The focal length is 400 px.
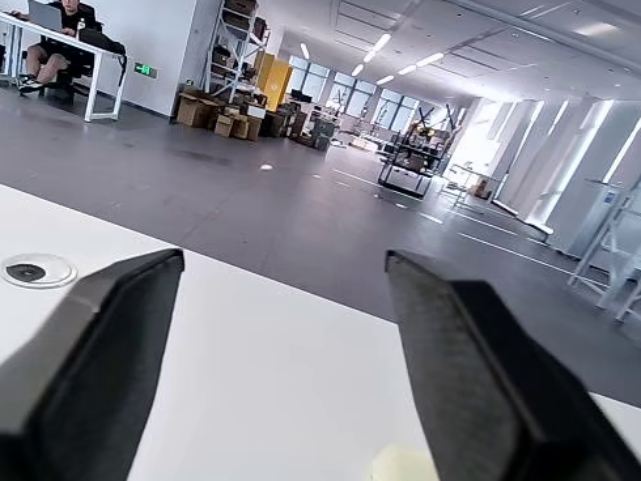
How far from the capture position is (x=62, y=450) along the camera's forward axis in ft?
0.165

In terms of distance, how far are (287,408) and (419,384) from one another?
0.237m

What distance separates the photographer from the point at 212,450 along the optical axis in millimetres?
243

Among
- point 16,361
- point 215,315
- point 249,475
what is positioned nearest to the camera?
point 16,361

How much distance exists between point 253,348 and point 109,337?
297 millimetres

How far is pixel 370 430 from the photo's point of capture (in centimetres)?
31.1

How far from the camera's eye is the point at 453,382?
0.239 feet

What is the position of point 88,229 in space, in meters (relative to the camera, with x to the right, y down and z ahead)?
(-0.263, -0.013, 0.430)

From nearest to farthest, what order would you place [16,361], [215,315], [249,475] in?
[16,361] → [249,475] → [215,315]

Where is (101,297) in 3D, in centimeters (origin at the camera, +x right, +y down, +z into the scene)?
(-3.7, 1.0, 6.5)

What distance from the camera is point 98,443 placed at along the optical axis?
0.197ft

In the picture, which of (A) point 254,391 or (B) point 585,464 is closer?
(B) point 585,464

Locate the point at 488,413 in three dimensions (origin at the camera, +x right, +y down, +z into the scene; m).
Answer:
(0.026, 0.027, 0.064)

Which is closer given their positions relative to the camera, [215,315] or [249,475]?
[249,475]

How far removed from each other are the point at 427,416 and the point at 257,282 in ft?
1.271

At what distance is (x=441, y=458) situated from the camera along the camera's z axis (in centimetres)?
7.8

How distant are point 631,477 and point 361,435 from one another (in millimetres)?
278

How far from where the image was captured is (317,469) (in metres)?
0.259

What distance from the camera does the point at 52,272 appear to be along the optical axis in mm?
340

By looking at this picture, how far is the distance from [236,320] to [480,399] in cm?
33.4

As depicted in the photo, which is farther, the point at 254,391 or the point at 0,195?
the point at 0,195

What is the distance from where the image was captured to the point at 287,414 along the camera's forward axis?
0.962ft

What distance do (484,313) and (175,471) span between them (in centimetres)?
22.1
